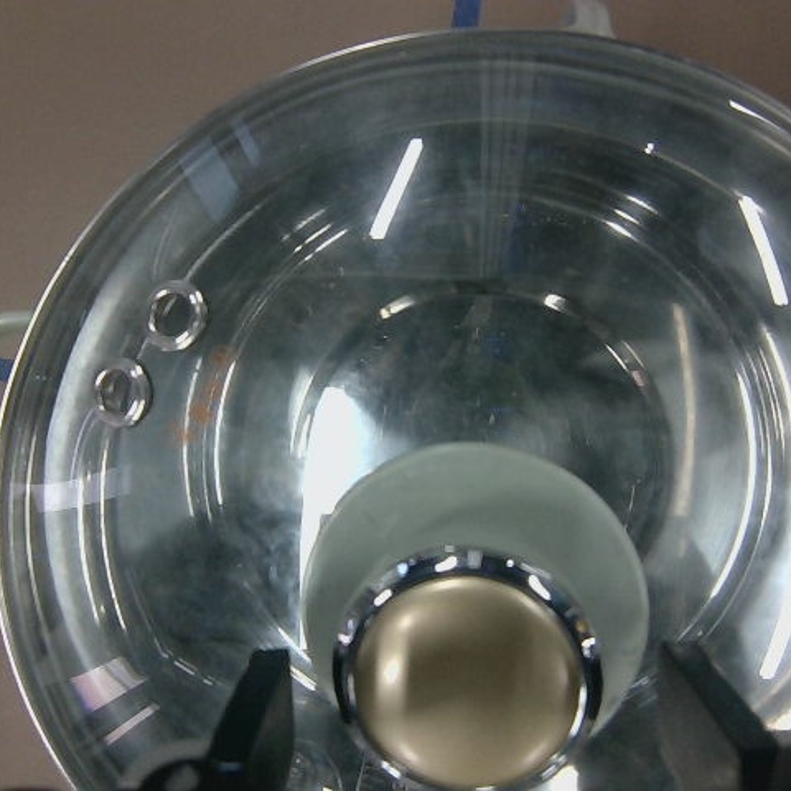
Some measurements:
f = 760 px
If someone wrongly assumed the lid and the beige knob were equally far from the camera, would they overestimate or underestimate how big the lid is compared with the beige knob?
Underestimate.
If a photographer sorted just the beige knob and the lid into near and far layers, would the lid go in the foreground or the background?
The background.
